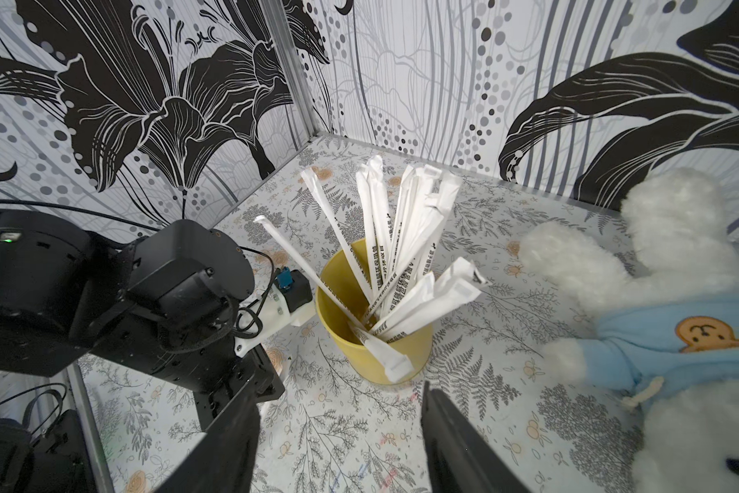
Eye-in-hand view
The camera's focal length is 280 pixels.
Along the approach direction, how far must the gripper still advance to reach the mustard-yellow cup seen at (338,276)? Roughly is fine. Answer: 0.20 meters.
